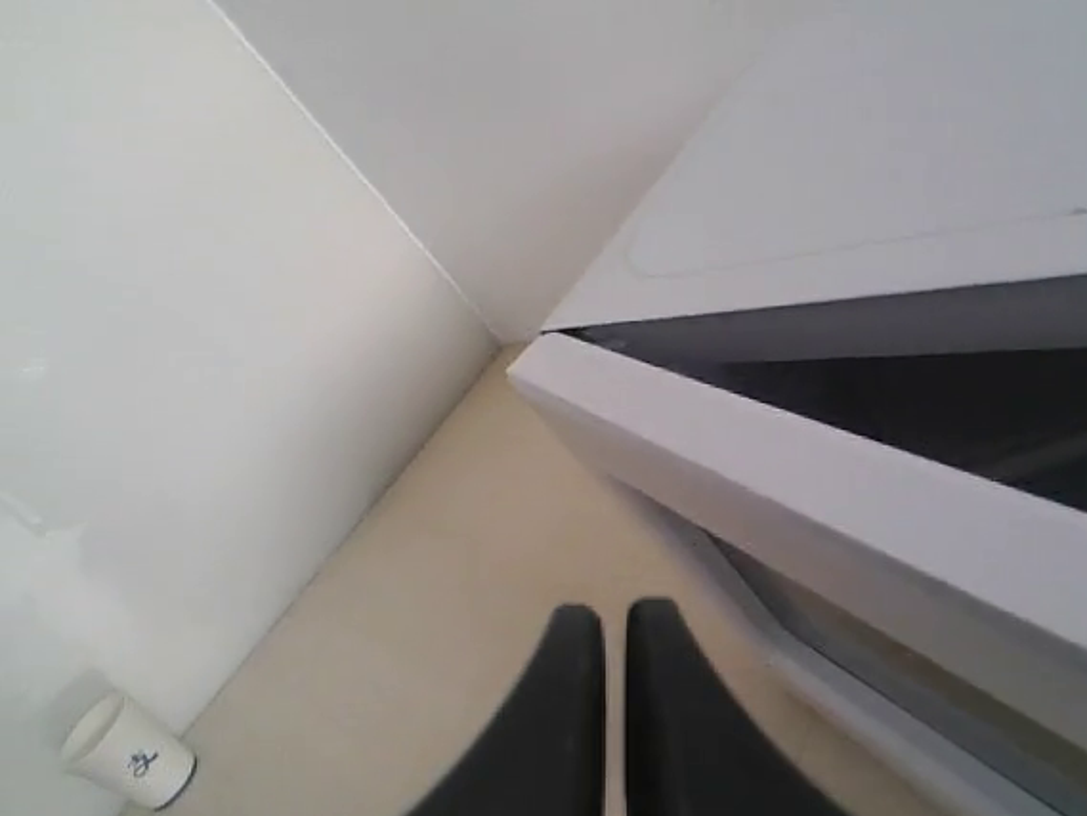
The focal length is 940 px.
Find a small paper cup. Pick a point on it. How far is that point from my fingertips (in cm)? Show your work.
Where the fingertips would meet: pixel (603, 669), depth ≈ 12.0 cm
Small paper cup: pixel (130, 750), depth ≈ 77.0 cm
Forward = object depth - fingertip depth = 77.0 - 12.0 = 65.0 cm
Right of the fingertips ≈ -38.6 cm
Down from the fingertips ≈ 23.6 cm
Total distance = √(forward² + right² + down²) = √(65.0² + (-38.6)² + 23.6²) = 79.2 cm
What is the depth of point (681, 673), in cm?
9.5
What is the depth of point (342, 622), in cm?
88.0
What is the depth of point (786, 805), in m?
0.072
